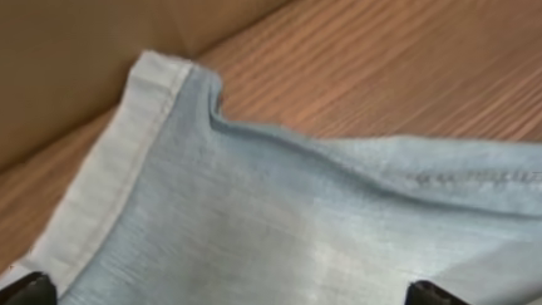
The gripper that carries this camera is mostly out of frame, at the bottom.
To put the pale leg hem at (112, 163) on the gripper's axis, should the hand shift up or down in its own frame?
down

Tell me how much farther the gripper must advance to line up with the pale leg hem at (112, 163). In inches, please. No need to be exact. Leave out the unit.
6

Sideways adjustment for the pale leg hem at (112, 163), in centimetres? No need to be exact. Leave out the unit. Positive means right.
-8

